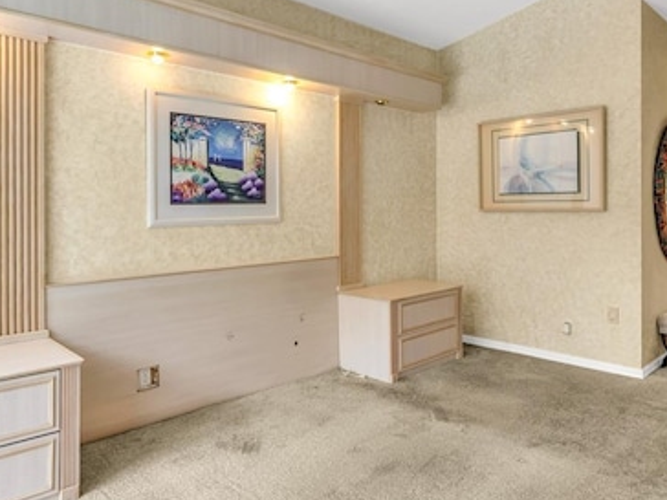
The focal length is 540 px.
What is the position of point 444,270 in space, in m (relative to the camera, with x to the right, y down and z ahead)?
(1.08, 0.19, 5.29)

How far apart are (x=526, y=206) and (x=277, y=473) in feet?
10.1

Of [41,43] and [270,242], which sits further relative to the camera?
[270,242]

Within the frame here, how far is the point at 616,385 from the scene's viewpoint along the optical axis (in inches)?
155

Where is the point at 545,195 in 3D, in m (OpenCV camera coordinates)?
(1.76, -0.47, 4.49)

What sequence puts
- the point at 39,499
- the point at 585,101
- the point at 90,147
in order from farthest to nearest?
the point at 585,101 > the point at 90,147 > the point at 39,499

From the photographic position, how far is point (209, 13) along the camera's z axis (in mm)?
3082

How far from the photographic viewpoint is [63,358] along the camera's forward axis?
8.00 feet

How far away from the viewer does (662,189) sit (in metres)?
4.30

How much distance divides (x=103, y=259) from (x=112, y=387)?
2.38 feet

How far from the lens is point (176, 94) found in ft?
10.8

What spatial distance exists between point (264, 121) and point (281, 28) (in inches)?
25.2

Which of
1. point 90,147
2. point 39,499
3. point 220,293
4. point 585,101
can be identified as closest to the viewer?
point 39,499

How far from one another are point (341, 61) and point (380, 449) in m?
2.63

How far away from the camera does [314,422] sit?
10.9 ft

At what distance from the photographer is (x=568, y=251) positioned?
174 inches

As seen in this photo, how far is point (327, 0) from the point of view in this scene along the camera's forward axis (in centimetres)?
388

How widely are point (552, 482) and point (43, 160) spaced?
9.74 feet

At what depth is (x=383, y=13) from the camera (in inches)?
166

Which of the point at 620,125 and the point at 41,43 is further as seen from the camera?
the point at 620,125

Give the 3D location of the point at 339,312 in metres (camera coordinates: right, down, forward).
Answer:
(0.05, 0.49, 4.36)

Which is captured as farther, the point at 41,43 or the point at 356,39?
the point at 356,39

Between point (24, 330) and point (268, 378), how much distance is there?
167cm
